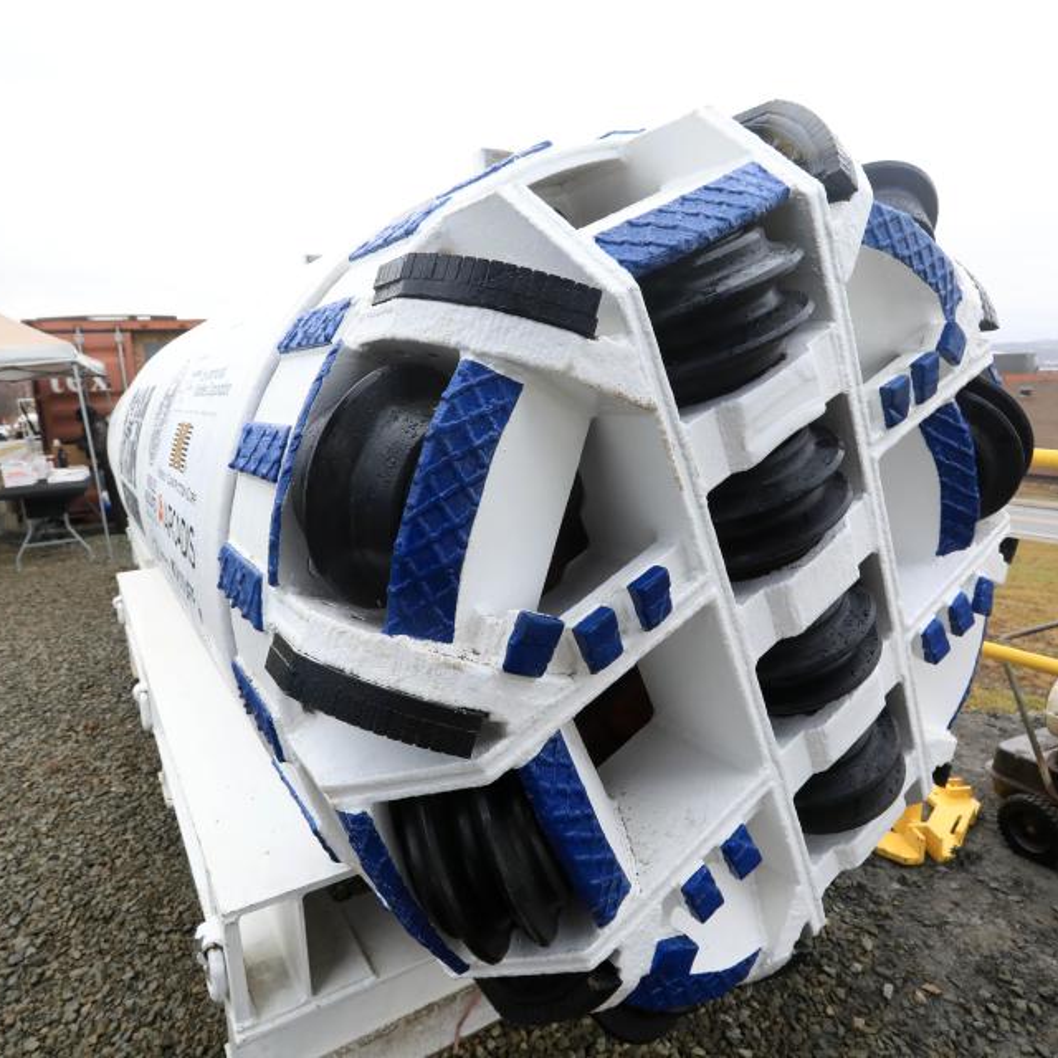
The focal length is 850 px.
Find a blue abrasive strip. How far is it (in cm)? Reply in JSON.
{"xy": [445, 503], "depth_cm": 158.1}
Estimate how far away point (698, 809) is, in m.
1.794
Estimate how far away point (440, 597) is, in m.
1.583
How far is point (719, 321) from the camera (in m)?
1.678
